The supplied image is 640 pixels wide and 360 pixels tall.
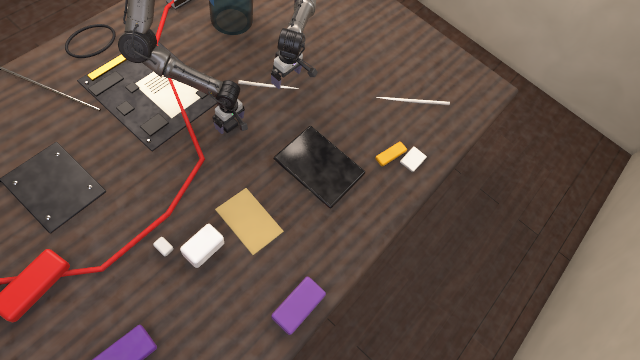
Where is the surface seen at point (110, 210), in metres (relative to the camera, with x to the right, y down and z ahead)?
(-0.724, 0.105, 1.518)

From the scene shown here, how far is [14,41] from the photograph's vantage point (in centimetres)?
259.6

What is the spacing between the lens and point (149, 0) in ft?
4.362

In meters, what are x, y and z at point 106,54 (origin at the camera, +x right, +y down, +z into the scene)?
(-0.873, -0.513, 1.795)

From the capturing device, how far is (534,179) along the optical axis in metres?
2.733

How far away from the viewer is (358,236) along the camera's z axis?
5.300ft

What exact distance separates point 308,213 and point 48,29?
2.181 m

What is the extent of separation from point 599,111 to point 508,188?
2.908 ft

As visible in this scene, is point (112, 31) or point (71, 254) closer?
point (71, 254)

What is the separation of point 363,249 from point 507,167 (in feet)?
5.131

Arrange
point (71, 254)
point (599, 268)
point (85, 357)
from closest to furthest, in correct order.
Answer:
point (85, 357)
point (71, 254)
point (599, 268)

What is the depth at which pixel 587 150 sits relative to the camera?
114.18 inches

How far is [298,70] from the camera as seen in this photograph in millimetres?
1605

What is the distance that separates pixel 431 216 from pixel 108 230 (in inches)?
66.83

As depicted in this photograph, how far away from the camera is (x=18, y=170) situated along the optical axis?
1.520 metres

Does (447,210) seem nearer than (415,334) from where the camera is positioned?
No

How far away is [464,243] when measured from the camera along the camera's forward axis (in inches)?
97.15

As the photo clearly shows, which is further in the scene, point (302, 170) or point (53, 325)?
point (302, 170)

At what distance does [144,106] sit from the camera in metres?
1.707

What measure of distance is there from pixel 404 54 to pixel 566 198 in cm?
148.1

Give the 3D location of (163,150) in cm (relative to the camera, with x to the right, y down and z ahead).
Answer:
(-58.7, -11.1, 164.7)

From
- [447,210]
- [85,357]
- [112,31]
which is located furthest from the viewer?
[447,210]

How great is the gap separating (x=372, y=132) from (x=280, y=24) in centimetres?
67.7
